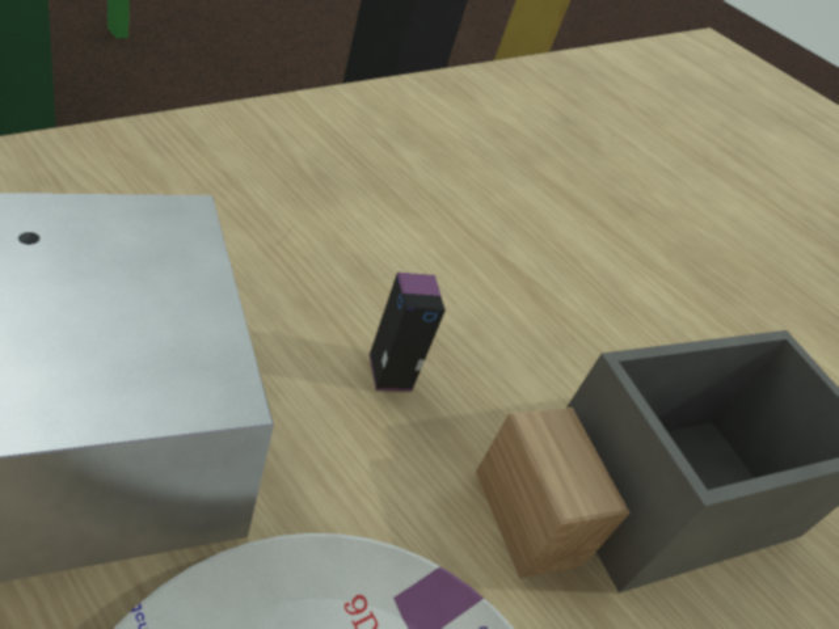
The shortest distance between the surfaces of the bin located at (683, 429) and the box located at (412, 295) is 6.3 cm.
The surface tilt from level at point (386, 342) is 89 degrees.
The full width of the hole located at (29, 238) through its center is 0.7 cm.
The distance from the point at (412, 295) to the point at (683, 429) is 16.1 cm.
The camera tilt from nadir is 48 degrees.
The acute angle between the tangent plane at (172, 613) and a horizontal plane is 28 degrees.
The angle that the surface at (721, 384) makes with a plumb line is 0 degrees.
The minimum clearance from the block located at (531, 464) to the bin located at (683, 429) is 0.7 cm.
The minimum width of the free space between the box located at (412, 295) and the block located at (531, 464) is 4.7 cm.
